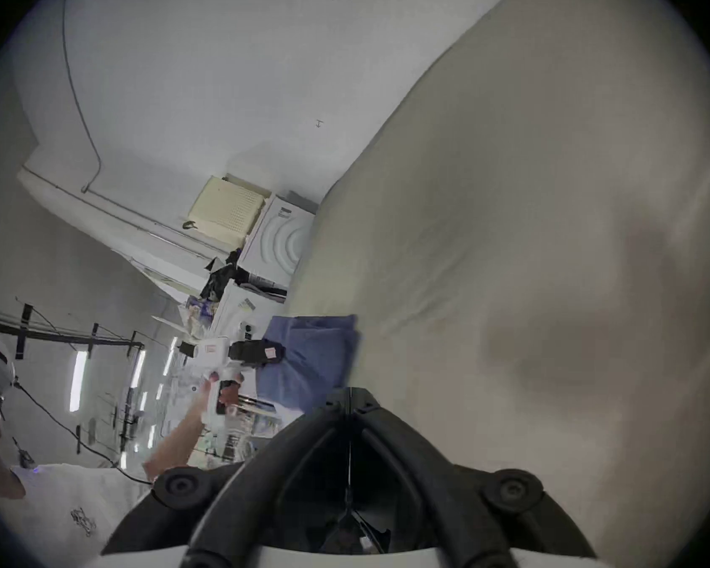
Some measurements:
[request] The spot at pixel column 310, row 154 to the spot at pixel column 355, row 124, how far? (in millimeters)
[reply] 356 millimeters.
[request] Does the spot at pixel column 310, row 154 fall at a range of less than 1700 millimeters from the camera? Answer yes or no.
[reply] Yes.
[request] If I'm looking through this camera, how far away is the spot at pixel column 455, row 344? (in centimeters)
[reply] 20.7 centimeters.
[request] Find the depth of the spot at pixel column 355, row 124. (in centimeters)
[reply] 99.5 centimeters.
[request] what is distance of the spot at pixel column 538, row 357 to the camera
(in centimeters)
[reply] 13.1 centimeters.
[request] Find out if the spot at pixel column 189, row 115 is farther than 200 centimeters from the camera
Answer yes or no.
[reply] No.
